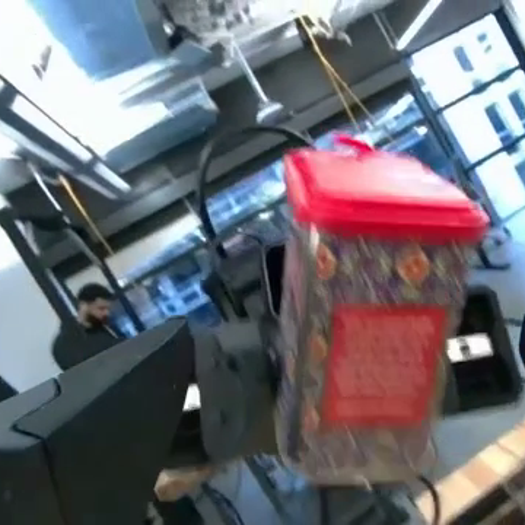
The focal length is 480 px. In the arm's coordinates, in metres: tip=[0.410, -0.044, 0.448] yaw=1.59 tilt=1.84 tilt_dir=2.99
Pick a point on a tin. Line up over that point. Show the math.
Tin: at (371, 336)
Where the gripper would land: (371, 340)
Gap right in the image ≈ 0.000 m
Gap up in the image ≈ 0.010 m
Image right, in the arm's axes = (cos(yaw), sin(yaw)) = (cos(1.59), sin(1.59)) = (-0.019, 1.000)
Image up, in the arm's axes = (-sin(yaw), cos(yaw)) = (-1.000, -0.019)
Move = gap right × image right + gap up × image up = 0.000 × (-0.019, 1.000) + 0.010 × (-1.000, -0.019) = (-0.010, 0.000) m
New position = tip + move = (0.410, -0.044) + (-0.010, 0.000) = (0.400, -0.044) m
Length of the move = √((-0.010)² + 0.000²) = 0.010 m
Lined up before moving (within 0.02 m)? 0.010 < 0.02, so yes
